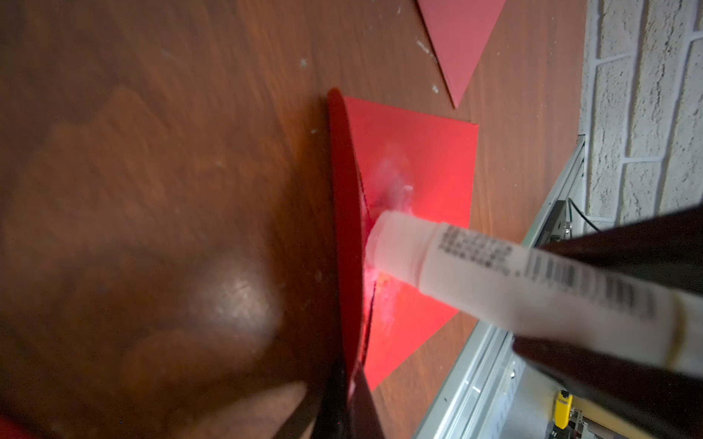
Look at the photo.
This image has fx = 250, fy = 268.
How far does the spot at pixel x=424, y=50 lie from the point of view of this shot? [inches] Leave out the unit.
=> 4.3
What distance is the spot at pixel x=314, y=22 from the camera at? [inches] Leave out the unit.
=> 2.9
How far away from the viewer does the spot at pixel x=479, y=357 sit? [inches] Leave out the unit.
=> 7.7
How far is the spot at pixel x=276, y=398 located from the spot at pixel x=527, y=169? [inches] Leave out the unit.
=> 10.1
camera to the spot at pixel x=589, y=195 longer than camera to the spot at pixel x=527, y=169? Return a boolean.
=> true
